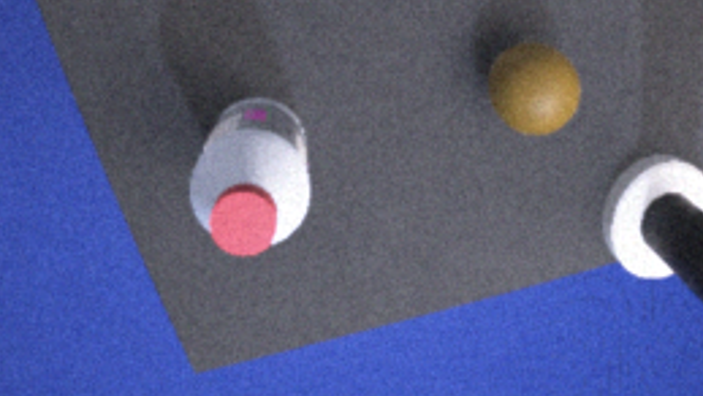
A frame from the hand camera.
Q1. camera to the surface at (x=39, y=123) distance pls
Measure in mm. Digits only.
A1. 1137

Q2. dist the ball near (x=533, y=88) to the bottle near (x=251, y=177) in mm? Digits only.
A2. 169

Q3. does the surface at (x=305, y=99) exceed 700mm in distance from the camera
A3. no

